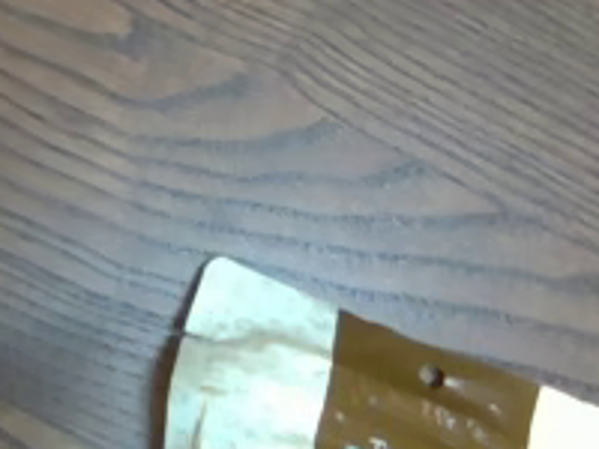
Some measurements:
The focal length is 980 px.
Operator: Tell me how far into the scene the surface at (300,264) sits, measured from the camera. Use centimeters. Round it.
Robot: Maybe 30 centimeters.
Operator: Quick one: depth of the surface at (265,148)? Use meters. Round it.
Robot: I'd estimate 0.31 meters.
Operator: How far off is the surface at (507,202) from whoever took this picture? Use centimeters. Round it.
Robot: The depth is 33 centimeters.
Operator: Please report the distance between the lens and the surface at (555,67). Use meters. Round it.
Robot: About 0.34 meters from the camera.
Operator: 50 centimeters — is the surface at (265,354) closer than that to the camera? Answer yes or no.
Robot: yes
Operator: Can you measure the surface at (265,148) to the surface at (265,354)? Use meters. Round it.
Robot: About 0.07 meters apart.
